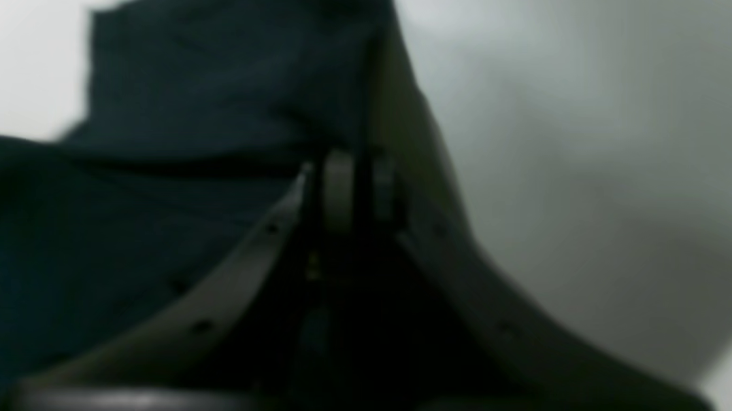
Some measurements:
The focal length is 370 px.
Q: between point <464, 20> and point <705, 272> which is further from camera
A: point <464, 20>
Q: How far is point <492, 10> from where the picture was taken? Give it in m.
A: roughly 0.121m
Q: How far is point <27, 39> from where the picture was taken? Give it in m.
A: roughly 0.235m
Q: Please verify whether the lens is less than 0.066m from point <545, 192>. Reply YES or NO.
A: NO
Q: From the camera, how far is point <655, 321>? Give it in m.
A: roughly 0.109m
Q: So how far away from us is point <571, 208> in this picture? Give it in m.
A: roughly 0.116m
